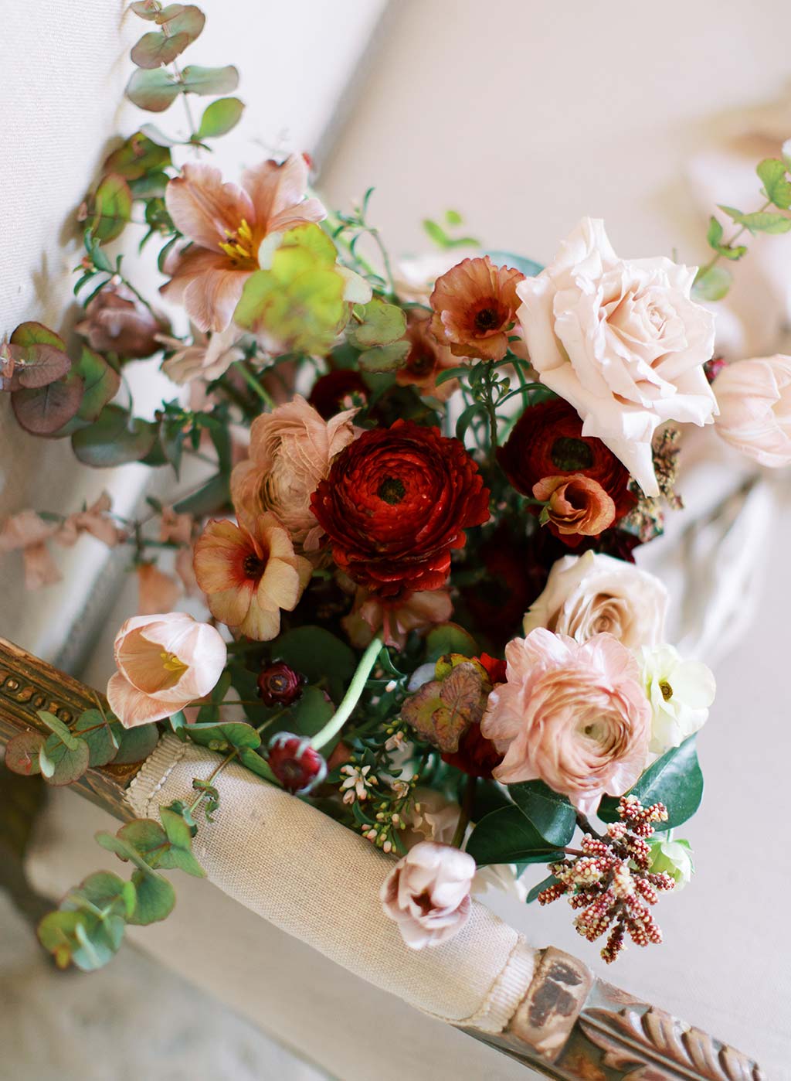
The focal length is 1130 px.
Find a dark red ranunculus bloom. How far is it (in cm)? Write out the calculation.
Position in the image: (400, 507)
Endpoints: (354, 581), (446, 438)
Span in the image = sqrt((446 - 354)^2 + (581 - 438)^2) = 170 px
Real span ≈ 7.4 cm
Distance from the camera = focal length * real span / span in the image = 1130 * 7.4 / 170 = 49.2 cm
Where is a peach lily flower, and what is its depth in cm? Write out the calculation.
Position in the image: (230, 233)
Endpoints: (181, 301), (293, 155)
Span in the image = sqrt((293 - 181)^2 + (301 - 155)^2) = 184 px
Real span ≈ 9.0 cm
Distance from the camera = focal length * real span / span in the image = 1130 * 9.0 / 184 = 55.3 cm
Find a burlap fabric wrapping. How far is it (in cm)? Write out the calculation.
Position in the image: (335, 892)
Endpoints: (144, 765), (514, 1012)
Span in the image = sqrt((514 - 144)^2 + (1012 - 765)^2) = 445 px
Real span ≈ 20.4 cm
Distance from the camera = focal length * real span / span in the image = 1130 * 20.4 / 445 = 51.8 cm
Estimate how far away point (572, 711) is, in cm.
45.4
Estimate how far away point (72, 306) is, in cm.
63.9
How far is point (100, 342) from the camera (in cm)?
61.9
